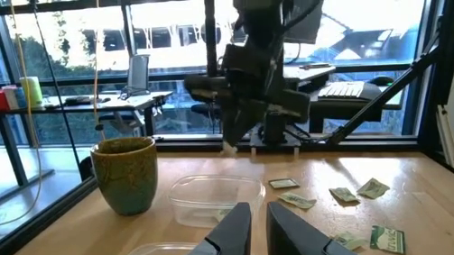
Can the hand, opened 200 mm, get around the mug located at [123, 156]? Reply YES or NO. YES
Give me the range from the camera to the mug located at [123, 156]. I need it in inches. 16.9 in
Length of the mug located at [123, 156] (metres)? 0.132 m
